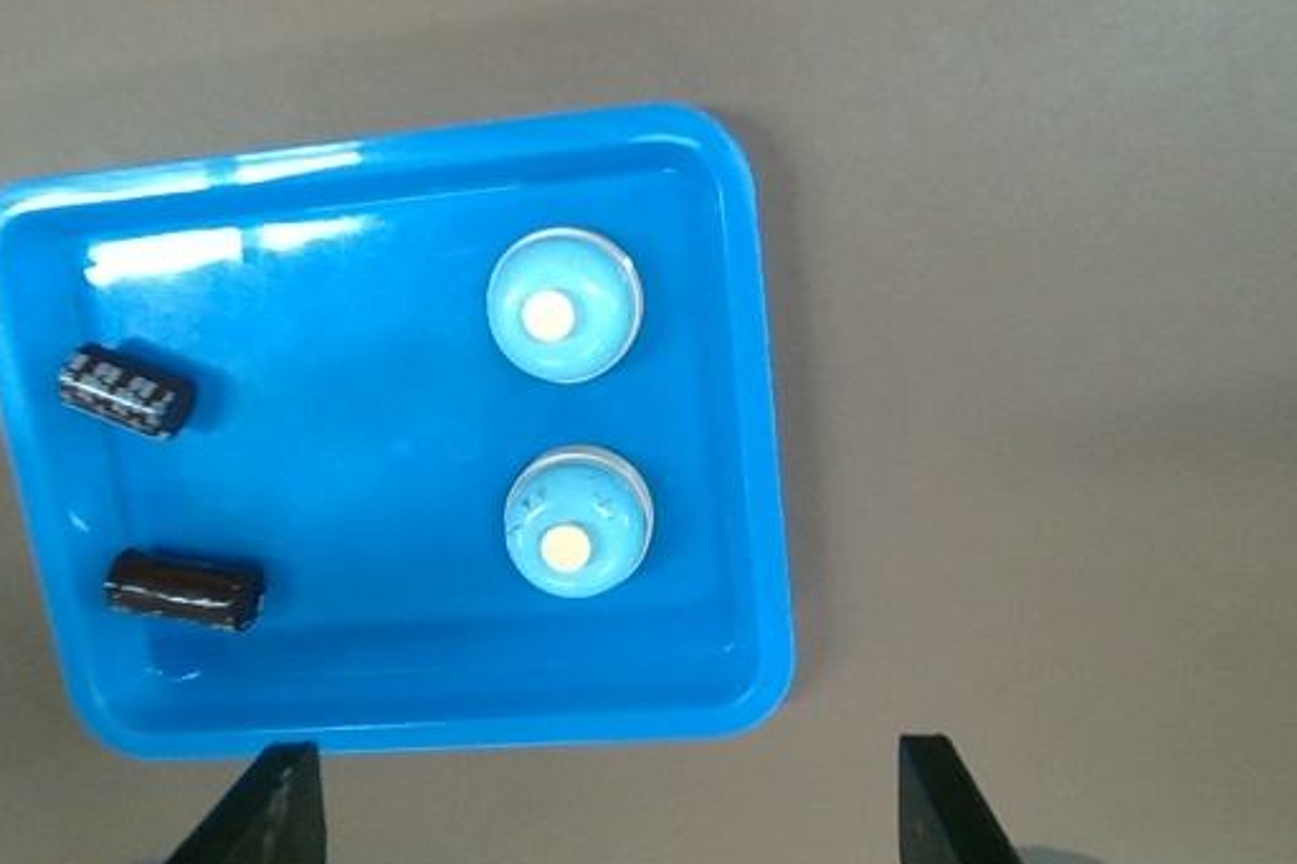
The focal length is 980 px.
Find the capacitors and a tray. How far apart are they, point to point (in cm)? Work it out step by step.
Capacitors: at (188, 591), depth ≈ 42.5 cm
Tray: at (758, 421), depth ≈ 38.7 cm
Gap across the image ≈ 25.6 cm
Depth gap = 42.5 − 38.7 = 3.8 cm
Total distance = √(gap across the image² + depth gap²) = √(25.6² + 3.8²) = 25.9 cm
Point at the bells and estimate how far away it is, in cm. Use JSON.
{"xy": [556, 310], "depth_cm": 37.4}
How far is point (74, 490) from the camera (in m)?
0.426
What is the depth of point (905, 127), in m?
0.391
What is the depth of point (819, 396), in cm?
41.6
